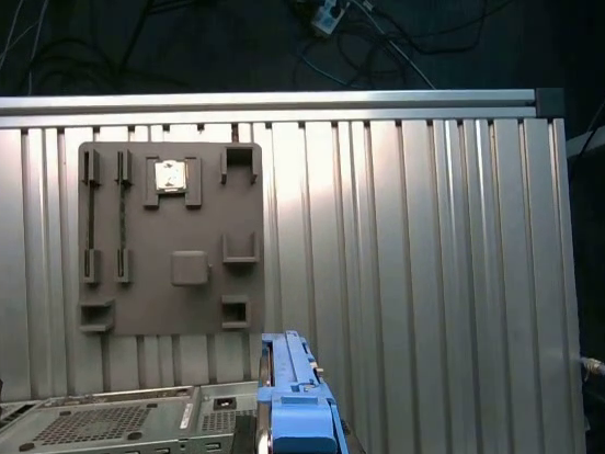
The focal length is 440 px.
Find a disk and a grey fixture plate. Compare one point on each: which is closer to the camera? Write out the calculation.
Disk: at (293, 421), depth: about 11.6 cm
Grey fixture plate: at (169, 237), depth: about 48.8 cm
Comparison: 11.6 < 48.8
Closer to the camera: disk
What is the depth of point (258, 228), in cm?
49.7
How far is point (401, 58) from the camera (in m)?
1.403
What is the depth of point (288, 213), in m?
0.511
